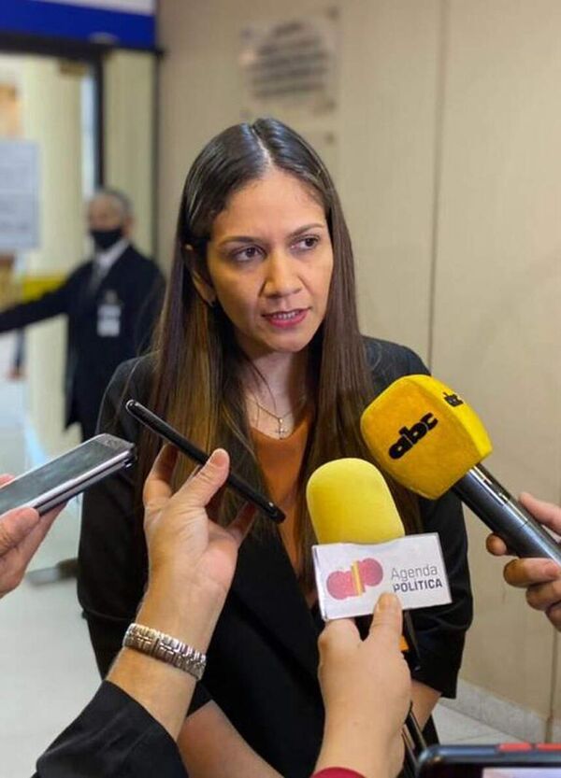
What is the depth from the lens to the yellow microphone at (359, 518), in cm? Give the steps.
Opposite edges: (315, 470), (425, 748)
Real span across the view ≈ 28.4 cm
Apparent span = √((425 − 315)² + (748 − 470)²) = 299 px
Focal length ≈ 950 px
Depth = focal length × real span ÷ apparent span = 950 × 28.4 ÷ 299 = 90.2 cm
